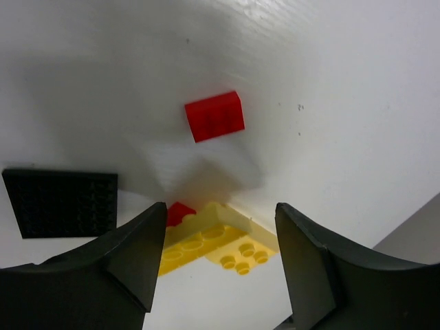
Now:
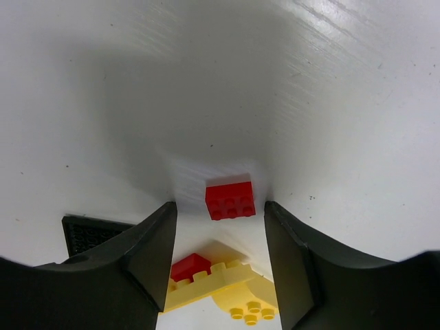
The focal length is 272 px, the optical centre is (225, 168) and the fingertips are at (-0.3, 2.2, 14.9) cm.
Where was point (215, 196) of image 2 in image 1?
[198, 111]
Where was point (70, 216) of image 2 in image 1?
[13, 168]
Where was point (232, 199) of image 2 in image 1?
[217, 113]
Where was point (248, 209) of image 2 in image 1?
[237, 123]
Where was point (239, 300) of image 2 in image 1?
[229, 246]
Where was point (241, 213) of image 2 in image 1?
[229, 129]
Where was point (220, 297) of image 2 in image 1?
[208, 248]
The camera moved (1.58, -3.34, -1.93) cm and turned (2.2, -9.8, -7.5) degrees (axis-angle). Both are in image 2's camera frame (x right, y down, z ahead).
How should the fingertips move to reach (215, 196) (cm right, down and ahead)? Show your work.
Match in image 1: (198, 111)
Lens distortion: small
Corrected for the turn = (198, 111) rotated by (-2.2, 9.8, 7.5) degrees = (251, 122)
Disparity in y = 122 - 196 = -74 px
Pixels from centre = 122 - 168 = -46 px
Depth = (focal length * move down - pixels from centre * move ahead) / disparity = (272 * (-3.34) - (-46) * (-1.93)) / (-74) = (-908.48 - 88.78) / (-74) = -997.26 / (-74) = 13.5 cm
Right of the camera = (x - centre x) * depth / focal length = (215 - 225) * 13.5 / 272 = -0.5 cm
Down from the camera = (y - centre y) * depth / focal length = (196 - 168) * 13.5 / 272 = 1.4 cm
From the fingertips = (right, down, depth) - fingertips = (-0.5, 1.4, 13.5) - (-0.3, 2.2, 14.9) = (-0.2, -0.8, -1.4) cm
If I closed now, would that point be between the fingertips? maybe
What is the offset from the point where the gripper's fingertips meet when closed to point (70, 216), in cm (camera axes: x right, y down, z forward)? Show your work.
Match in image 1: (13, 168)
Lens distortion: small
Corrected for the turn = (13, 168) rotated by (-2.2, 9.8, 7.5) degrees = (81, 156)
Disparity in y = 156 - 216 = -60 px
Pixels from centre = 156 - 168 = -12 px
Depth = (focal length * move down - pixels from centre * move ahead) / disparity = (272 * (-3.34) - (-12) * (-1.93)) / (-60) = (-908.48 - 23.16) / (-60) = -931.64 / (-60) = 15.5 cm
Right of the camera = (x - centre x) * depth / focal length = (70 - 225) * 15.5 / 272 = -8.8 cm
Down from the camera = (y - centre y) * depth / focal length = (216 - 168) * 15.5 / 272 = 2.7 cm
From the fingertips = (right, down, depth) - fingertips = (-8.8, 2.7, 15.5) - (-0.3, 2.2, 14.9) = (-8.5, 0.5, 0.6) cm
If I closed now, would that point be between the fingertips? no
